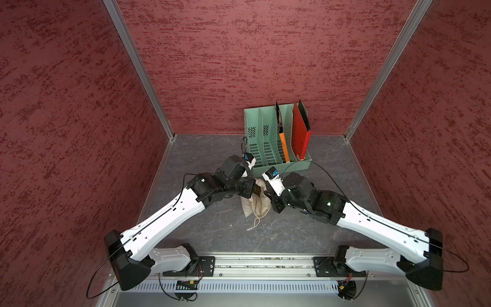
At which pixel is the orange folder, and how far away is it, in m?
(278, 113), 0.907 m
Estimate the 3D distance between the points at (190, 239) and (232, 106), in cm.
72.7
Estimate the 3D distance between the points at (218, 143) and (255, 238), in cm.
62.1
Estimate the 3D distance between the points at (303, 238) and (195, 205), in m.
0.593
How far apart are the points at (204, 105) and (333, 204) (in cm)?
88.7
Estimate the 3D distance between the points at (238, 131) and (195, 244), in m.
0.720
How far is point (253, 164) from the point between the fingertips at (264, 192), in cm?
13.1
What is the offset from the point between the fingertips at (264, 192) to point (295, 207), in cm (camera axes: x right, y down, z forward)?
8.6, 1.5, -13.9
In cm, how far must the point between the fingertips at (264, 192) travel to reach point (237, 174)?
22.2
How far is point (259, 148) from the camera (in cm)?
115.1
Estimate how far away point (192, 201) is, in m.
0.454
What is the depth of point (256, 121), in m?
1.050
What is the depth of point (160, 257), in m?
0.518
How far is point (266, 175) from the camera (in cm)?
61.8
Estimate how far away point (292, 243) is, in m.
0.817
